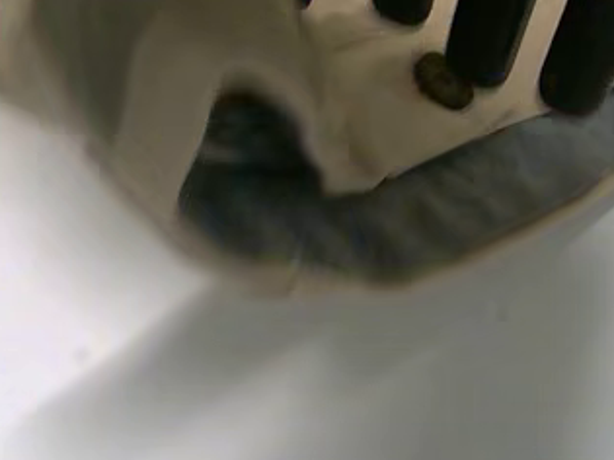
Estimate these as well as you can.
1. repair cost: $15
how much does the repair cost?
the repair costs $15.
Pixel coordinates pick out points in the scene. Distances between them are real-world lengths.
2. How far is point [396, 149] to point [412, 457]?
3.5 in
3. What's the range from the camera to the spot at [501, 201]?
8.3 in
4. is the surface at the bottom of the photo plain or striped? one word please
plain
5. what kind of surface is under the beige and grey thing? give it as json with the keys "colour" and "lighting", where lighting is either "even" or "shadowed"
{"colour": "white", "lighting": "shadowed"}
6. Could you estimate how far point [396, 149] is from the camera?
8.6 in
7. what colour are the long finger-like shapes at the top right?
they're black.
